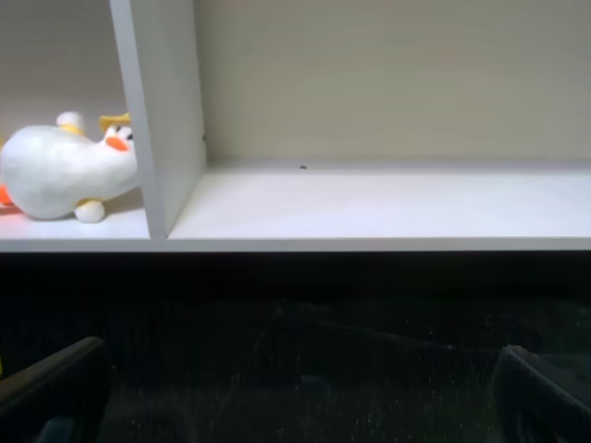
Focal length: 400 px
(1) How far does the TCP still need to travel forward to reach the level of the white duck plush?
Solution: Around 0.220 metres.
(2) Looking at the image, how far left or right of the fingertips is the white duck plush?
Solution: Left by 0.188 metres.
